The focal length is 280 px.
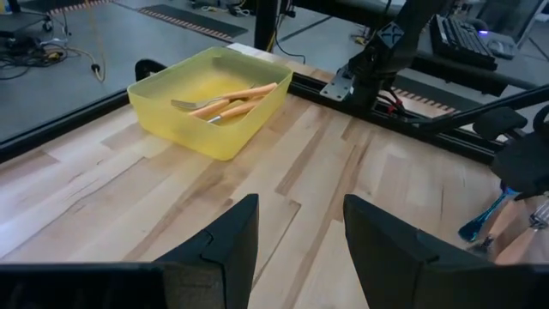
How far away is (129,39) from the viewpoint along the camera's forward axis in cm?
288.3

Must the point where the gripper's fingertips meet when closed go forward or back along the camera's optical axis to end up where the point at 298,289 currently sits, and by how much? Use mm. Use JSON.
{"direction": "forward", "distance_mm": 176}

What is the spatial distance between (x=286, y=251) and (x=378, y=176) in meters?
0.209

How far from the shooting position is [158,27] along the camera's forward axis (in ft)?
10.707

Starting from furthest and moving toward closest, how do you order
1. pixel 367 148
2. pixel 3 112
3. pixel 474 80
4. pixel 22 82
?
pixel 22 82
pixel 3 112
pixel 474 80
pixel 367 148

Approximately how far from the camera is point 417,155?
0.500 m

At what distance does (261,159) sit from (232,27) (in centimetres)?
366.3

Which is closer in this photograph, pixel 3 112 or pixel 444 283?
pixel 444 283

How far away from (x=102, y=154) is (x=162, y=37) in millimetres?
3146

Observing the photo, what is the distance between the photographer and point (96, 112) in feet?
1.474

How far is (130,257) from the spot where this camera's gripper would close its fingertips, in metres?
0.255

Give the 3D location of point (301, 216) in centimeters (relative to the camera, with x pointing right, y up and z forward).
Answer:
(3.2, -7.7, 35.9)

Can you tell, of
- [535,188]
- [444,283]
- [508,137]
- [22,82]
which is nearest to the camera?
[444,283]

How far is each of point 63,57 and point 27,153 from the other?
264.6 centimetres

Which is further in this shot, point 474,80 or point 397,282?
point 474,80

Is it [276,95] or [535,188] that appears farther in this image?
[276,95]

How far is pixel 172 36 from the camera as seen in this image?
311.9cm

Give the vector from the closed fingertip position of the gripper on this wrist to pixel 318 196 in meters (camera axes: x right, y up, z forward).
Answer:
(0.048, -0.037, 0.280)

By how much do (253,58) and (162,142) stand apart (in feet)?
0.880

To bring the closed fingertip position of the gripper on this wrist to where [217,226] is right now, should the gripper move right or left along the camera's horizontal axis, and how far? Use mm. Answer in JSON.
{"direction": "left", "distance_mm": 26}

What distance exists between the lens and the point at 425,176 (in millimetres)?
458

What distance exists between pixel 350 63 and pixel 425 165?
239 mm

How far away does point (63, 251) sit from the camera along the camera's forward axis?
0.281 m

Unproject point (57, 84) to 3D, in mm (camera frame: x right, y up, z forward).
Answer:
(-1653, 547, 2074)

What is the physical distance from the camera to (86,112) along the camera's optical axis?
17.22 inches

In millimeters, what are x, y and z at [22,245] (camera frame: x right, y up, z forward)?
(-259, -89, 280)

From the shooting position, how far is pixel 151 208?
0.336 metres
